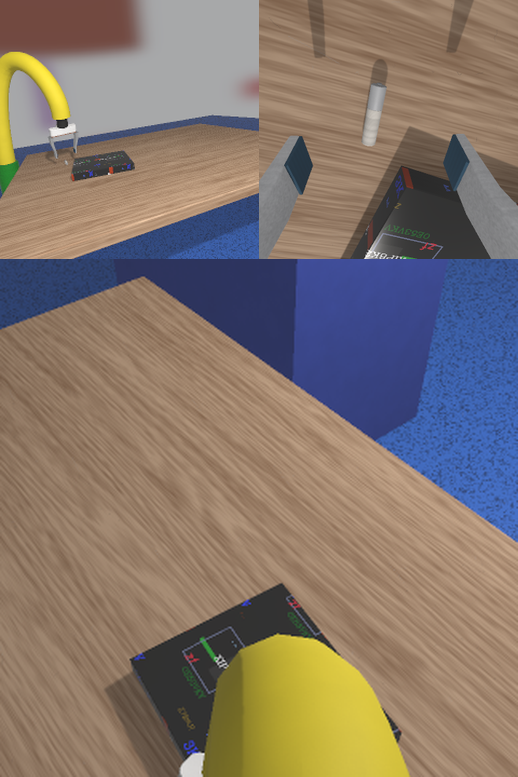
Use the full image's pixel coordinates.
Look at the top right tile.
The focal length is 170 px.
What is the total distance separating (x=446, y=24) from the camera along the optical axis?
10.6 cm

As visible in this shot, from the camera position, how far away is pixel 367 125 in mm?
121

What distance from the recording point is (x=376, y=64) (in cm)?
11.2

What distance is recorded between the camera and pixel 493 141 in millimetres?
146

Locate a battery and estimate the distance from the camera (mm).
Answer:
(373, 113), 116 mm

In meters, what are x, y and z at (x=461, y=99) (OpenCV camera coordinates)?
(0.053, -0.023, 0.128)

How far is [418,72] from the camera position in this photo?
0.12 meters

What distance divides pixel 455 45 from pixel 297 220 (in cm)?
19.8

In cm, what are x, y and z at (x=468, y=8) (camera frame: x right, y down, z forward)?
(4.8, -7.4, 10.3)

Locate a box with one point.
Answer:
(441, 232)

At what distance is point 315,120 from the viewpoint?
0.413 feet

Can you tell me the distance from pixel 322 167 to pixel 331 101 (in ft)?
0.19

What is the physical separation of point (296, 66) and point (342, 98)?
0.114 feet

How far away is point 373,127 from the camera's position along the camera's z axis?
12.1 cm

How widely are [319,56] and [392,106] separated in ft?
0.19

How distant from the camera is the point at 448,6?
10.2 centimetres
